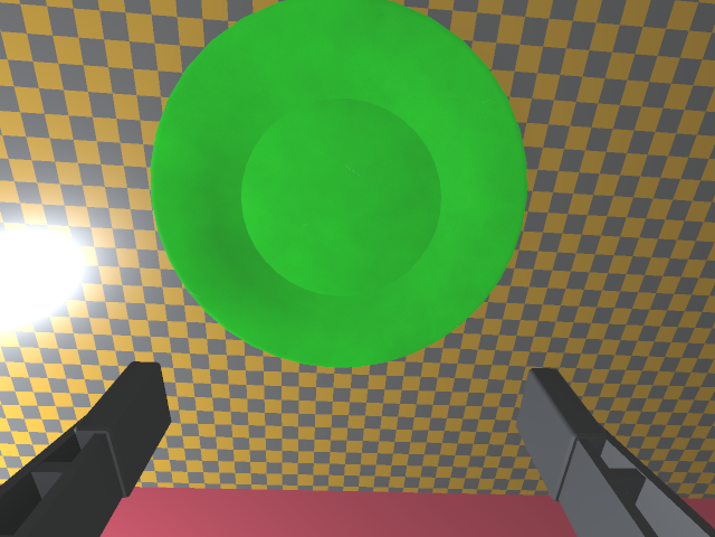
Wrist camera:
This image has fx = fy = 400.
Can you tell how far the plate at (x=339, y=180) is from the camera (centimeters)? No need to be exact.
26cm
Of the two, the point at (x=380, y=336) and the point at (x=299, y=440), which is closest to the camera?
The point at (x=380, y=336)
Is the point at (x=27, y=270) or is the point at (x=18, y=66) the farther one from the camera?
The point at (x=27, y=270)
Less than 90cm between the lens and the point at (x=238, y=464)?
Yes
